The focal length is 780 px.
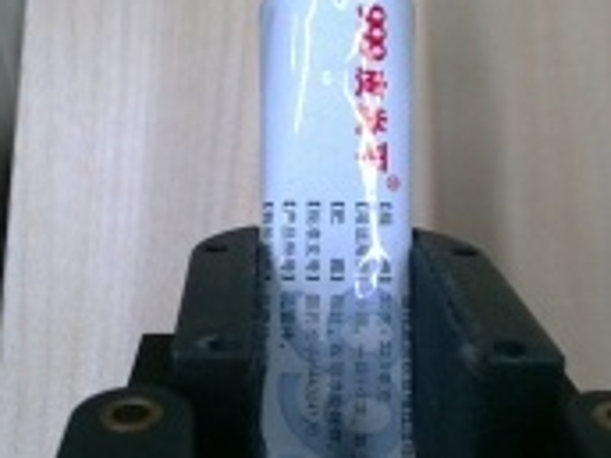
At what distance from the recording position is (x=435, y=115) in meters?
0.193

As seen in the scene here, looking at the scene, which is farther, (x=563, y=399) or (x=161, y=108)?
(x=161, y=108)

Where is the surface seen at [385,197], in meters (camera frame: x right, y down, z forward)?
(0.009, -0.004, 0.086)

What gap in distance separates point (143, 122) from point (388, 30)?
116 mm

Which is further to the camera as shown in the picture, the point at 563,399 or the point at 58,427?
the point at 58,427

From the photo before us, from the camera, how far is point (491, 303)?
80mm

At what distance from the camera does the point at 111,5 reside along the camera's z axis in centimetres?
20.2

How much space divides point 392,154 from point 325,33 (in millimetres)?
16

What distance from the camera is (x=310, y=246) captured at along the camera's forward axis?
8.5cm

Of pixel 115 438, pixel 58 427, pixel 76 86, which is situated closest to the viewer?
pixel 115 438

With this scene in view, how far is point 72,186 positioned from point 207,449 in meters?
0.132

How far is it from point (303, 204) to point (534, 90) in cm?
12.6

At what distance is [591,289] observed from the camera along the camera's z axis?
0.596 feet

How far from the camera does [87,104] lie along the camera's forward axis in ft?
0.640

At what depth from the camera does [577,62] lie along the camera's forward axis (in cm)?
19.6

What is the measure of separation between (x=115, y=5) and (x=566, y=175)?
4.82 inches

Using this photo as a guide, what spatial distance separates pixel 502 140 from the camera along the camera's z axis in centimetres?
19.1

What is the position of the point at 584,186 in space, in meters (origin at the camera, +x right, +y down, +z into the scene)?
(0.066, -0.010, 0.188)

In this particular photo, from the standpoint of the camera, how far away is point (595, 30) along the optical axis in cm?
19.8

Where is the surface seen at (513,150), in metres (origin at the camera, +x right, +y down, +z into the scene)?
(0.050, -0.019, 0.191)

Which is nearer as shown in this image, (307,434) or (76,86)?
(307,434)

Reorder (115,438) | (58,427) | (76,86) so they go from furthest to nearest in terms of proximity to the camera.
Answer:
1. (76,86)
2. (58,427)
3. (115,438)

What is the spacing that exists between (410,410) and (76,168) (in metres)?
0.130
